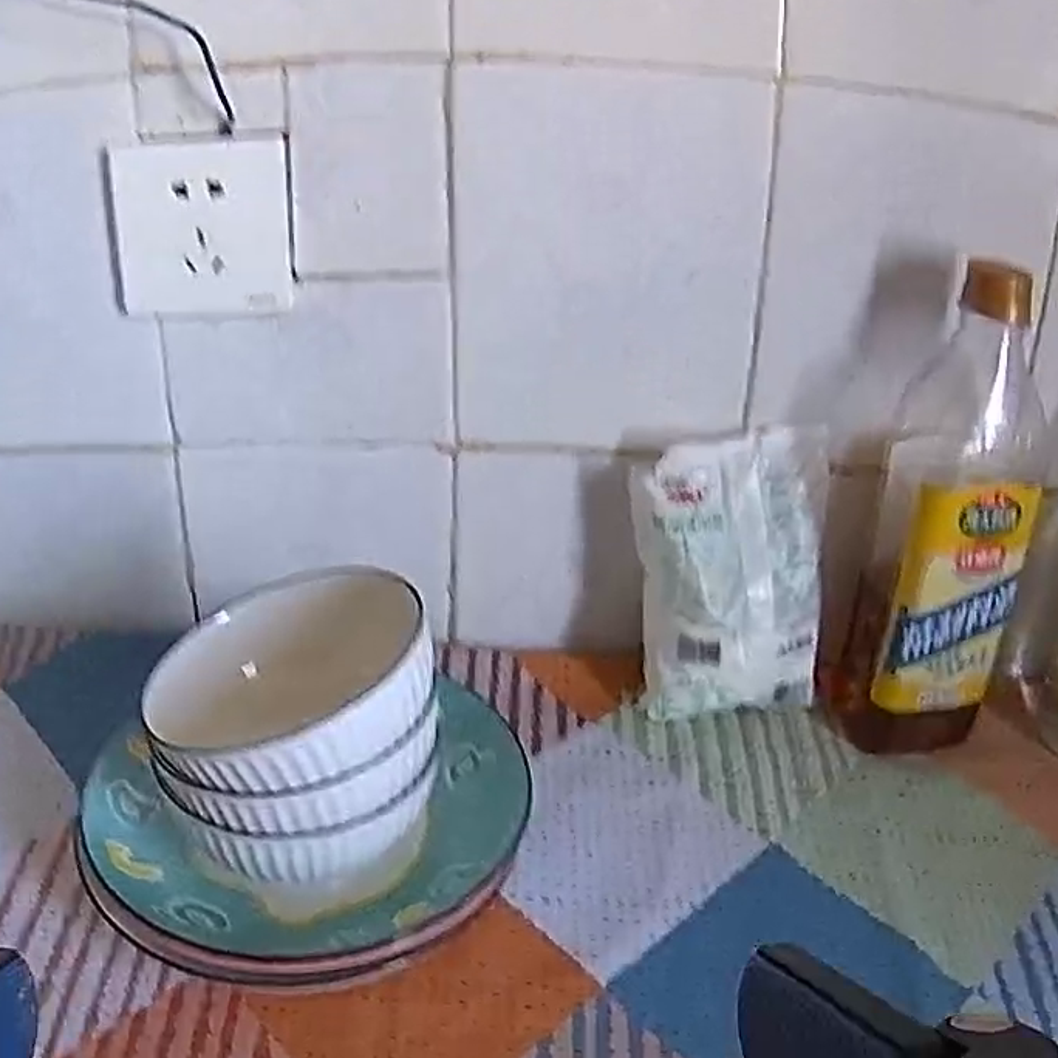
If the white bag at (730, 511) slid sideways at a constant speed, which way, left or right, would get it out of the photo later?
Left.
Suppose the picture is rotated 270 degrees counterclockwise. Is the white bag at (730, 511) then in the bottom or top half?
Bottom.
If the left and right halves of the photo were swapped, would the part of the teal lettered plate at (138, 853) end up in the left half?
No.
